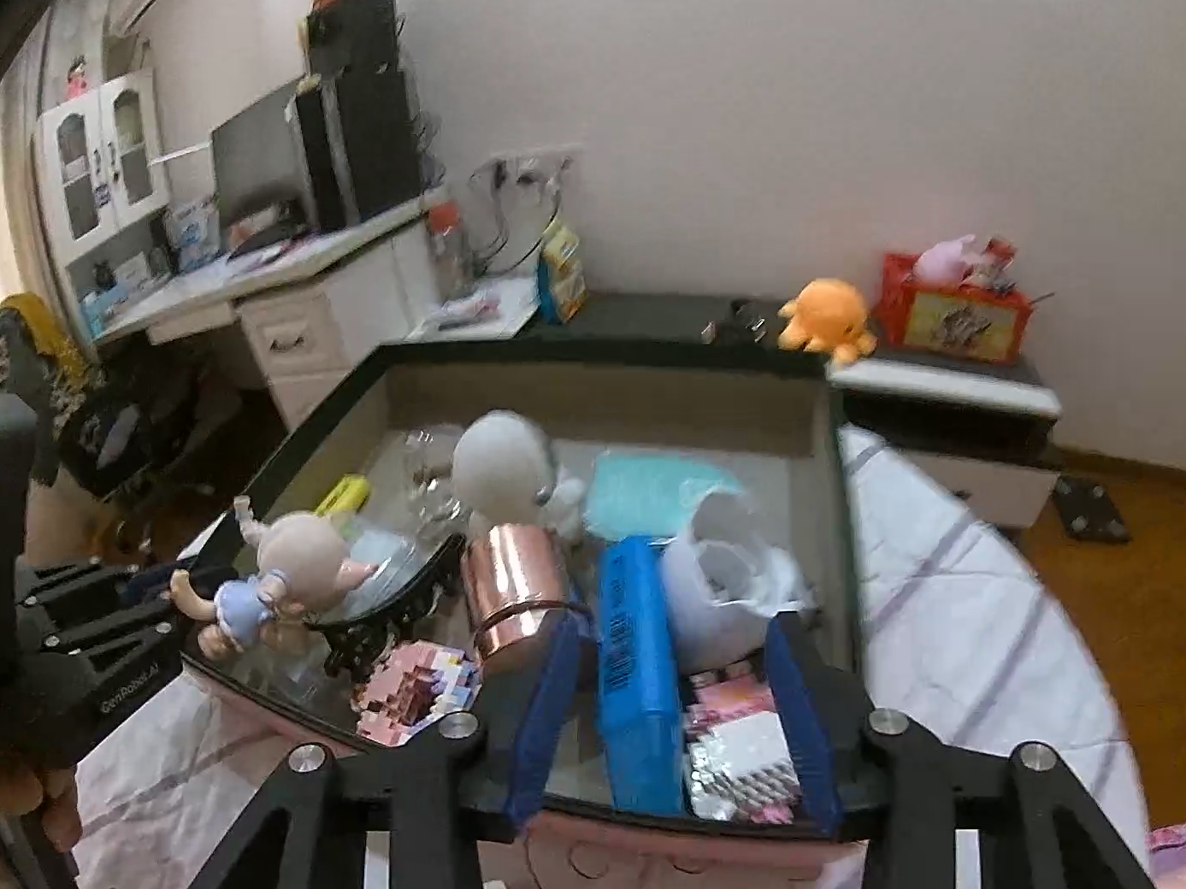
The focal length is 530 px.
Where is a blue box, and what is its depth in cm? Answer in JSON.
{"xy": [639, 677], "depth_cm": 15.1}
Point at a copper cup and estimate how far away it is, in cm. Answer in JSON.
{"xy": [513, 587], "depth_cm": 17.5}
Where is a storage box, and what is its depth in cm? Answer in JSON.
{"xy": [586, 361], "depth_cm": 29.1}
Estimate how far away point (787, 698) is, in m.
0.095
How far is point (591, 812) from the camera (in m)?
0.114
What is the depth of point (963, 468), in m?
0.979
